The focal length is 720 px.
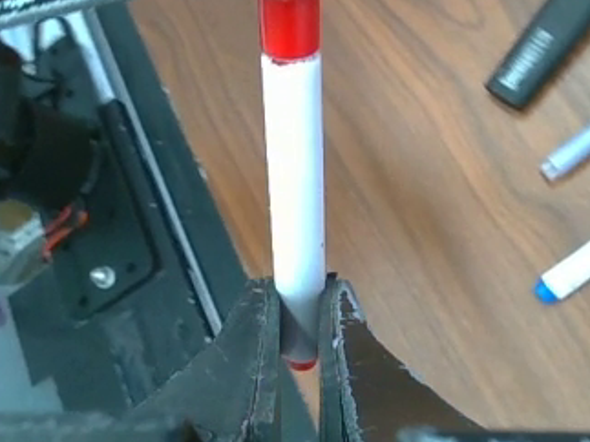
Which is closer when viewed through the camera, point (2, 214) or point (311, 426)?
point (311, 426)

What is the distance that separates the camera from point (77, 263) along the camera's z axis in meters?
0.456

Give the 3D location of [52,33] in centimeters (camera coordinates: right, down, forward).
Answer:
(-17.5, -13.5, 51.7)

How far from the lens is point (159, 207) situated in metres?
0.452

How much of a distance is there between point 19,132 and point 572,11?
0.291 m

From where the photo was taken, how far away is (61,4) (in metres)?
0.107

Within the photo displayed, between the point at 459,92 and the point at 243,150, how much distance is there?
0.132 m

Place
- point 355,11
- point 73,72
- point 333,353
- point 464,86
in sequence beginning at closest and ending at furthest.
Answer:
point 333,353, point 464,86, point 355,11, point 73,72

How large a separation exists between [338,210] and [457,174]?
68mm

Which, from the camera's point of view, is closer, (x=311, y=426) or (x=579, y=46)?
(x=579, y=46)

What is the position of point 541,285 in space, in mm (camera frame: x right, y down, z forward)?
(114, 30, 330)

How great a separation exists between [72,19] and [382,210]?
289mm

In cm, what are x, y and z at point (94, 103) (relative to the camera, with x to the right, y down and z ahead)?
(-13.5, -7.9, 48.4)

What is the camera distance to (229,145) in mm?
437

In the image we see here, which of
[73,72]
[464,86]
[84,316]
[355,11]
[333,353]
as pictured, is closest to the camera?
[333,353]

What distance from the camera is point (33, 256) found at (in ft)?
1.578

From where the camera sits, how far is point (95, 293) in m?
0.445

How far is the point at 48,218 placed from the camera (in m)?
0.467

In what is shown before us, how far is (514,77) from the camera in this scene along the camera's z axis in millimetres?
349

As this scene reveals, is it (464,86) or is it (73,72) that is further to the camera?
(73,72)

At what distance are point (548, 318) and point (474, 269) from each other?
4.2cm

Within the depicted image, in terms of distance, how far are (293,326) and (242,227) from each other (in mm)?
290

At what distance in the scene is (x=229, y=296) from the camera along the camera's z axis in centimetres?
41.5
